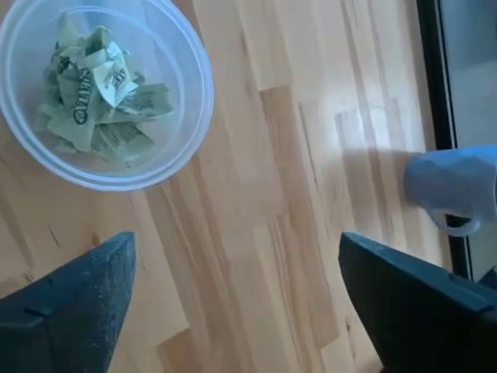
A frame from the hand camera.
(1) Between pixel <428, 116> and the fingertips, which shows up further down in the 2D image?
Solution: The fingertips.
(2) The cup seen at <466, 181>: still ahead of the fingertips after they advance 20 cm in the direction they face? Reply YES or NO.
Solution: YES.
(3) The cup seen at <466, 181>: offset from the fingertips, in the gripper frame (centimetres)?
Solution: 26.6 cm right, 6.6 cm down, 24.5 cm forward.
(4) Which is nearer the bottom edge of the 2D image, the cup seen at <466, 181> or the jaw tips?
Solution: The jaw tips.
